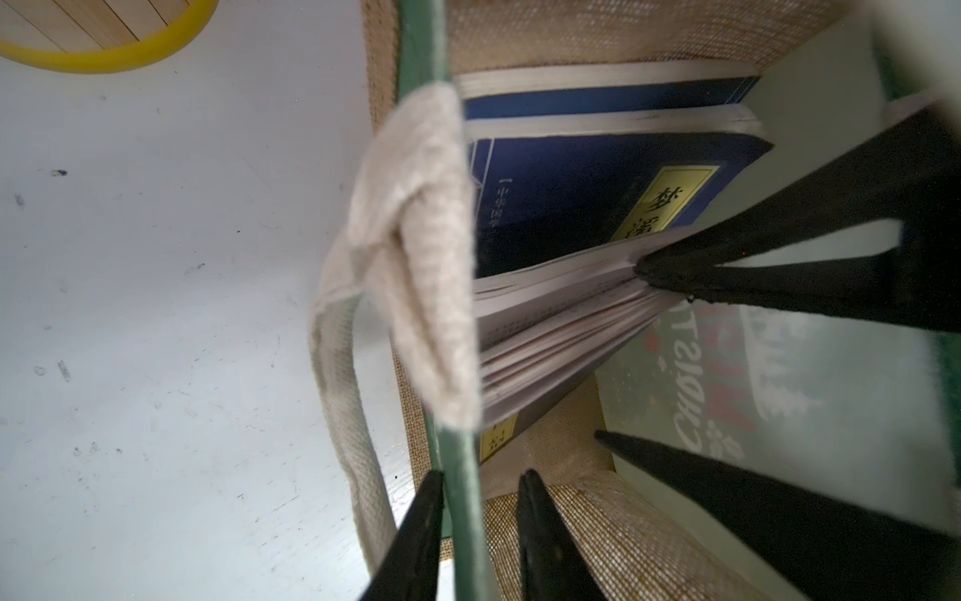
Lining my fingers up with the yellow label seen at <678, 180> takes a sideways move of 8.7 cm to the right.
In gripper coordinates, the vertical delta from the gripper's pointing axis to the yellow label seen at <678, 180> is 6.3 cm up.
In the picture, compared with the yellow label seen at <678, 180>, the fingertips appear lower.
